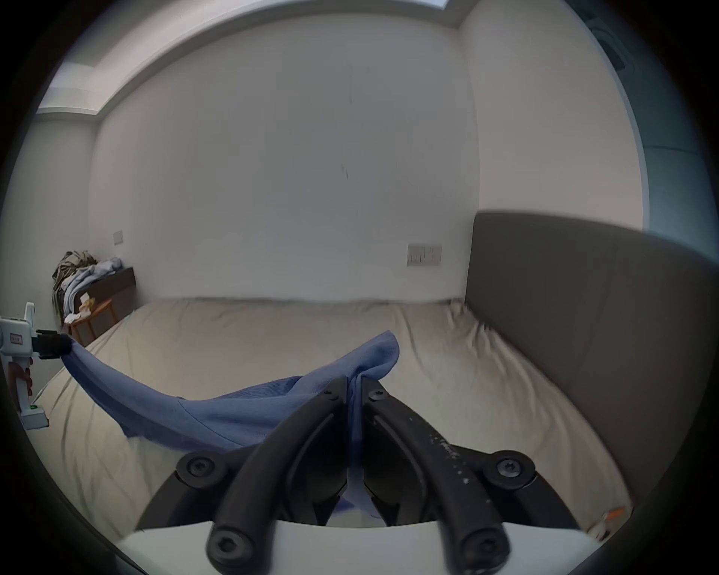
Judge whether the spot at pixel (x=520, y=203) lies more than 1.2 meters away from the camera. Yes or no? no
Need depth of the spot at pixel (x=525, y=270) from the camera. 0.586 meters
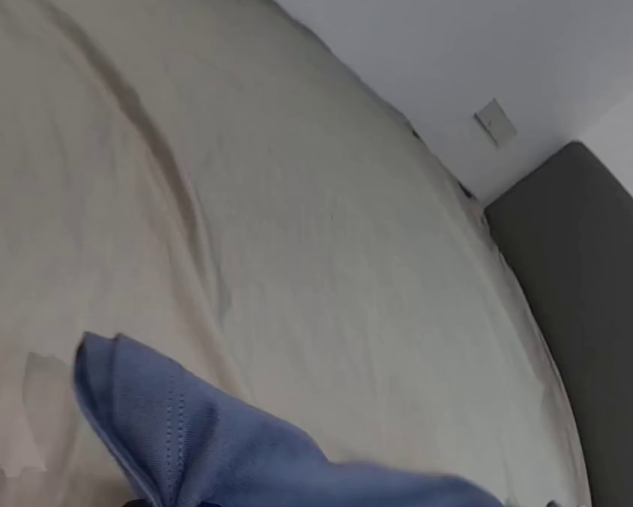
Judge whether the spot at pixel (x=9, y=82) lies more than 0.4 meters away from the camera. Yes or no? no
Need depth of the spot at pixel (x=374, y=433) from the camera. 0.289 meters
